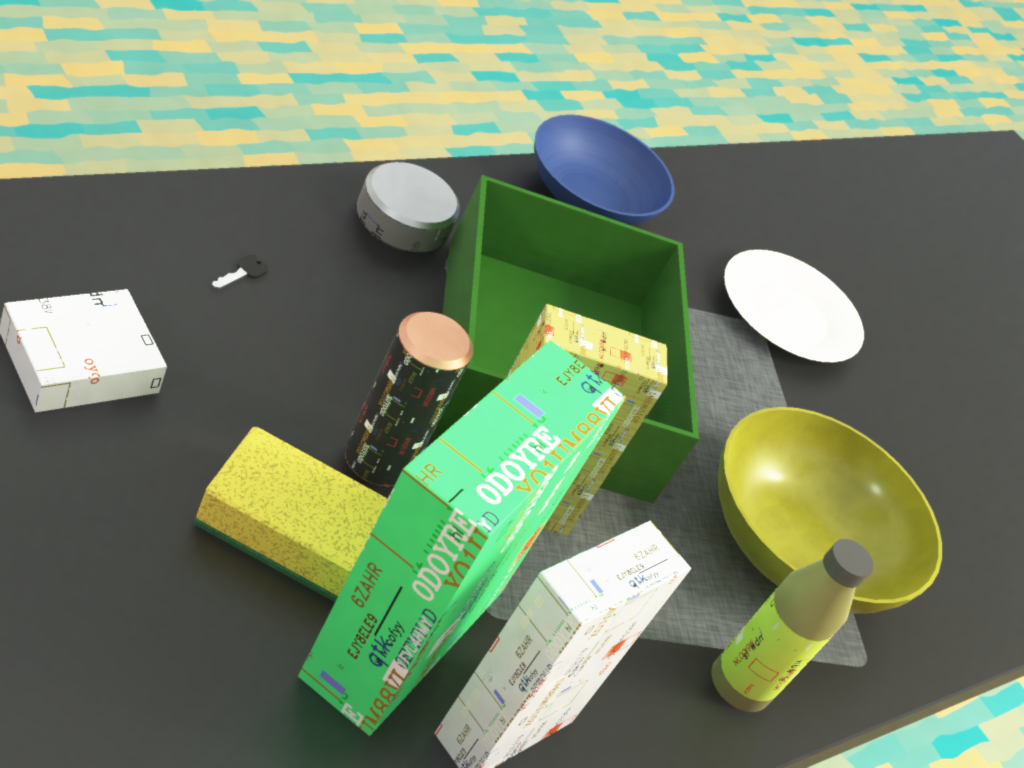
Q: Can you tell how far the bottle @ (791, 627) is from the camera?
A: roughly 37.7 inches
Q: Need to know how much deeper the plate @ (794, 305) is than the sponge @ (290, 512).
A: roughly 17.6 inches
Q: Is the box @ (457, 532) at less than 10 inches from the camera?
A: no
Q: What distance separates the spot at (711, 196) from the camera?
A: roughly 58.0 inches
